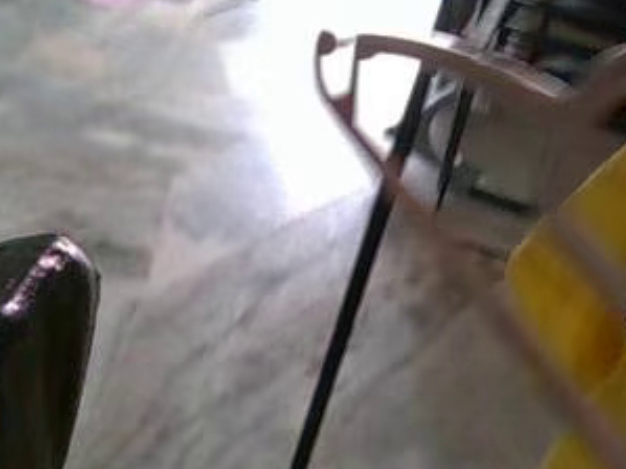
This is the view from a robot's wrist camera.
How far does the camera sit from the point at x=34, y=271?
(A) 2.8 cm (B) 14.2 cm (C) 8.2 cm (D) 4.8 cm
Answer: (C) 8.2 cm
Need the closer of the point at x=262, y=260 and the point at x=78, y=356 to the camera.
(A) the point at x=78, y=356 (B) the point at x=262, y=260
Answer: (A) the point at x=78, y=356
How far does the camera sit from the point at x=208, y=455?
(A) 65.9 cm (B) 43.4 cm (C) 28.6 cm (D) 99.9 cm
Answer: (D) 99.9 cm
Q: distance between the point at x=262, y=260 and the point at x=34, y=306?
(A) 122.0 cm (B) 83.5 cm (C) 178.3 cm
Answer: (A) 122.0 cm
